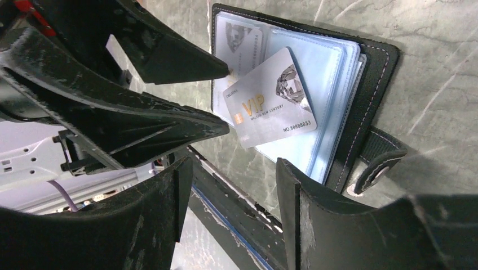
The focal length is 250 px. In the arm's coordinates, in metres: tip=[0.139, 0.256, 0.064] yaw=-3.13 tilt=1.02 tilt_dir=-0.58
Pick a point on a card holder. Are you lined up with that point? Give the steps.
Card holder: at (379, 56)
Where the gripper would land, going straight down: (287, 146)
Gap right in the picture ≈ 0.050 m
Gap up in the picture ≈ 0.063 m
Picture right, in the arm's axes = (cos(yaw), sin(yaw)) = (cos(-3.13), sin(-3.13)) = (-1.000, -0.012)
Picture up, in the arm's axes = (-sin(yaw), cos(yaw)) = (0.012, -1.000)
Move = gap right · picture right + gap up · picture up = 0.050 · (-1.000, -0.012) + 0.063 · (0.012, -1.000) = (-0.049, -0.064) m
New position = tip + move = (0.139, 0.256) + (-0.049, -0.064) = (0.090, 0.192) m
Length of the move = √((-0.049)² + (-0.064)²) = 0.081 m
Lined up (within 0.02 m)? 0.081 ≥ 0.02, so no
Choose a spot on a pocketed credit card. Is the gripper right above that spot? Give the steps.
Pocketed credit card: at (268, 104)
Where the gripper would land, going straight down: (287, 146)
Gap right in the picture ≈ -0.018 m
Gap up in the picture ≈ 0.027 m
Picture right, in the arm's axes = (cos(yaw), sin(yaw)) = (cos(-3.13), sin(-3.13)) = (-1.000, -0.012)
Picture up, in the arm's axes = (-sin(yaw), cos(yaw)) = (0.012, -1.000)
Move = gap right · picture right + gap up · picture up = -0.018 · (-1.000, -0.012) + 0.027 · (0.012, -1.000) = (0.018, -0.027) m
New position = tip + move = (0.139, 0.256) + (0.018, -0.027) = (0.157, 0.229) m
Length of the move = √(0.018² + (-0.027)²) = 0.032 m
Lined up (within 0.02 m)? 0.032 ≥ 0.02, so no
